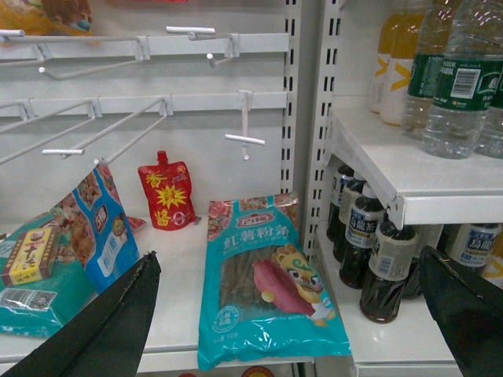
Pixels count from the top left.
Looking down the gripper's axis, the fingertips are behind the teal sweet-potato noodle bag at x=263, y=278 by 0.28 m.
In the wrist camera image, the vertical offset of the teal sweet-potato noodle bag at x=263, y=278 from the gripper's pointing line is 0.29 m down.
